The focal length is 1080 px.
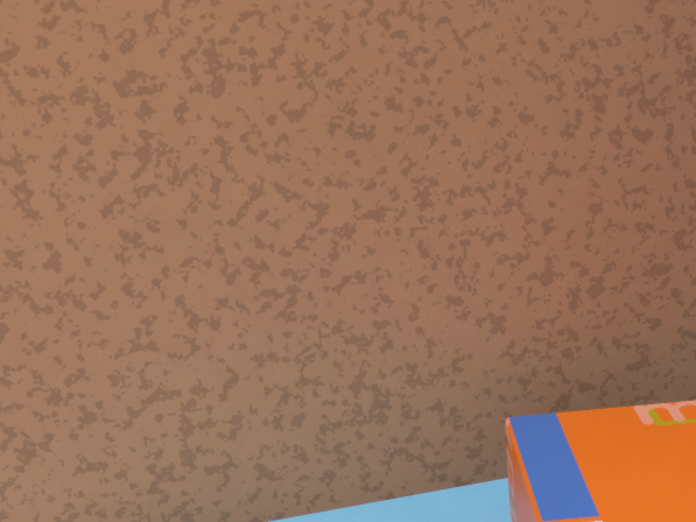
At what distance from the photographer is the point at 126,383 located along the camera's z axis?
0.253 metres

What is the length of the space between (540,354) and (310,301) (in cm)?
6.0

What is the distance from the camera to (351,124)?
24.6 centimetres

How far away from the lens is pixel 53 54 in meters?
0.231

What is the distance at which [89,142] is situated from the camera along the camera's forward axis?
0.237 meters

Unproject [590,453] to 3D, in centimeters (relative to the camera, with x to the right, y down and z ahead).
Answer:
(5.1, 4.1, 22.7)

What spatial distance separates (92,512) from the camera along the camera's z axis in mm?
259

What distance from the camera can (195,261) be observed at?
248 mm

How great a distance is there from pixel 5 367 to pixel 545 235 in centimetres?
12.8

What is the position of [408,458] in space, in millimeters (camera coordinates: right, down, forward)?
(15, 49, 270)

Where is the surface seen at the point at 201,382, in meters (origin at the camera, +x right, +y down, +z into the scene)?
(-0.034, 0.028, 0.256)

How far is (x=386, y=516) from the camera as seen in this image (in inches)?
10.40

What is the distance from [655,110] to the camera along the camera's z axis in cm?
25.7

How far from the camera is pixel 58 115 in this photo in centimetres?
23.5

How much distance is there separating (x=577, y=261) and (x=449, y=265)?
0.033 meters
